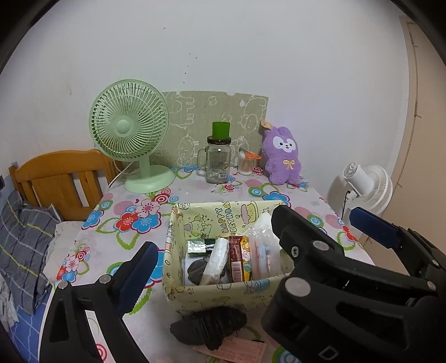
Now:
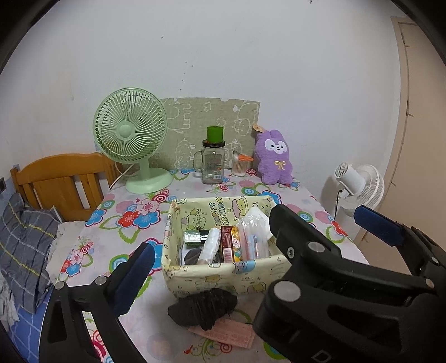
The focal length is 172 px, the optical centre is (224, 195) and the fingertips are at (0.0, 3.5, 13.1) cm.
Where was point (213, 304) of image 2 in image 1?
[220, 324]
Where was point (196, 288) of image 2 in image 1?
[201, 307]
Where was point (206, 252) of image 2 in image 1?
[213, 265]
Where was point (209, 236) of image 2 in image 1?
[215, 248]
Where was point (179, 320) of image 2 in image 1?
[183, 339]
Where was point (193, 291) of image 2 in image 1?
[198, 310]
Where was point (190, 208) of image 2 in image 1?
[194, 214]
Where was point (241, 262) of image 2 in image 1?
[253, 281]
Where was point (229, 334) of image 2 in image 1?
[237, 353]
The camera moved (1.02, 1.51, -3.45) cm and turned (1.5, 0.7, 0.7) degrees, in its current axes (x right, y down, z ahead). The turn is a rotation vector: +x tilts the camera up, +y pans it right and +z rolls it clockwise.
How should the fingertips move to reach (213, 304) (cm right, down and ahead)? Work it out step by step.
Same point in image 1: (220, 324)
Lens distortion: too large to triangulate
Estimated depth ≈ 19.2 cm
Right of the camera ≈ -1.5 cm
Down from the camera ≈ 14.3 cm
Offset = (right, down, depth) - fingertips = (-1.5, 14.3, 19.2) - (0.0, 3.5, 13.1) = (-1.5, 10.8, 6.1) cm
Would closing now pinch that exact spot? no
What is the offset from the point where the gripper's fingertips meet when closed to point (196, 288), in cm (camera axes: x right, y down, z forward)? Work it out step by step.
Same point in image 1: (201, 307)
Lens distortion: too large to triangulate
Estimated depth ≈ 20.6 cm
Right of the camera ≈ -3.8 cm
Down from the camera ≈ 12.6 cm
Offset = (right, down, depth) - fingertips = (-3.8, 12.6, 20.6) - (0.0, 3.5, 13.1) = (-3.8, 9.1, 7.5) cm
Would closing now pinch that exact spot? no
